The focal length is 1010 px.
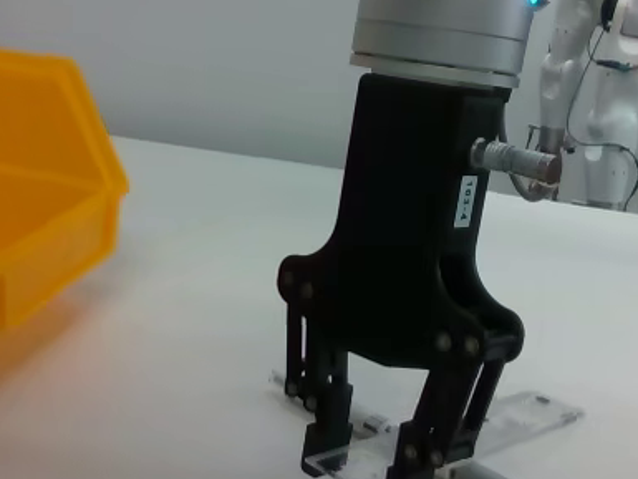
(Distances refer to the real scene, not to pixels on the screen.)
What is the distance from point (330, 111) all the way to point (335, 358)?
1.672 ft

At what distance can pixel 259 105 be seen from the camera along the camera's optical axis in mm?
848

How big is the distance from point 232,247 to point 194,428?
0.22 metres

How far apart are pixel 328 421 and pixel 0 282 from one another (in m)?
0.14

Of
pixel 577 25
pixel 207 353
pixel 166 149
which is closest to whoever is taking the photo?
pixel 207 353

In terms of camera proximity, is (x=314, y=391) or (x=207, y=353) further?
(x=207, y=353)

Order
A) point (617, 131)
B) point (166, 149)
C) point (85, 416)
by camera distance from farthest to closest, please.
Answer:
point (617, 131) → point (166, 149) → point (85, 416)

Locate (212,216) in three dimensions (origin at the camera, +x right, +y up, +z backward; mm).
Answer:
(-71, 15, -669)

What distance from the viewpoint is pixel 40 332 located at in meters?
0.48

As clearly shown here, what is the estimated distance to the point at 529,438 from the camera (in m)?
0.45

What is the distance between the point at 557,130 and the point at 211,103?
1592 millimetres

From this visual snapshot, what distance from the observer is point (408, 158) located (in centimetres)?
30.7

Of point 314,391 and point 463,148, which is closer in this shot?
point 463,148

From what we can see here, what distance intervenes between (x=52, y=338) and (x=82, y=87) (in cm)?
12.9

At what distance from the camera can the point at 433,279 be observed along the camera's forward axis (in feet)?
1.02

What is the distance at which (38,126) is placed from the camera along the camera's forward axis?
50.8 centimetres

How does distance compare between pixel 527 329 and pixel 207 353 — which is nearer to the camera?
pixel 207 353

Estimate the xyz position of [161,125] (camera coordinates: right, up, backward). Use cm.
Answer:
(-13.6, 9.9, -86.5)

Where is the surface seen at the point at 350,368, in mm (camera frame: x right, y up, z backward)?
(15, -61, -484)

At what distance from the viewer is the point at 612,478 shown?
0.42 m

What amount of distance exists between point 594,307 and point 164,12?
1.434 ft

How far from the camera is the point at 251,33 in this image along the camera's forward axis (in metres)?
0.83

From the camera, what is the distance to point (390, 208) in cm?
31.4
